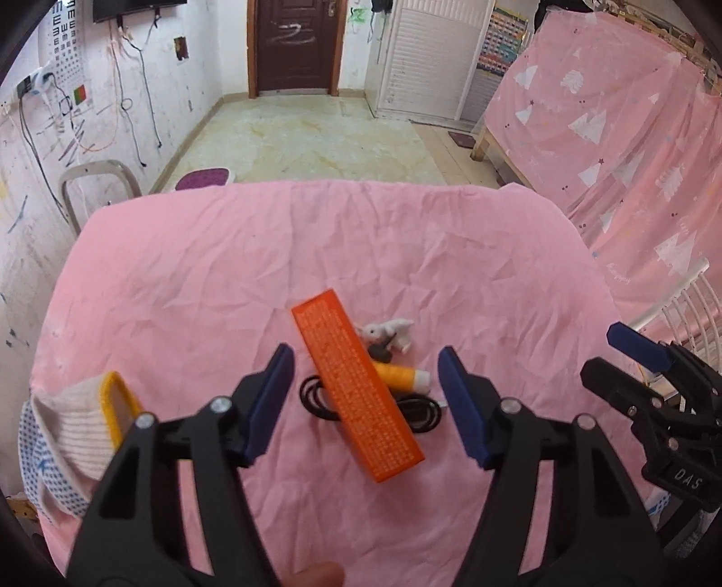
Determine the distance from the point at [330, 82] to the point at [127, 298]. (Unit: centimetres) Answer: Around 288.7 cm.
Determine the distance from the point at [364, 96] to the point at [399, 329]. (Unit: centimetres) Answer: Around 288.9 cm.
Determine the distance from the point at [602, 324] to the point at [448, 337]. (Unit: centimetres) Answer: Around 17.8 cm.
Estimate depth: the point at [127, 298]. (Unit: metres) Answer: Around 0.150 m.
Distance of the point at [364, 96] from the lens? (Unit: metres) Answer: Around 2.323 m.
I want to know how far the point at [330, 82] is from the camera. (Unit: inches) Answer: Around 86.8 in.
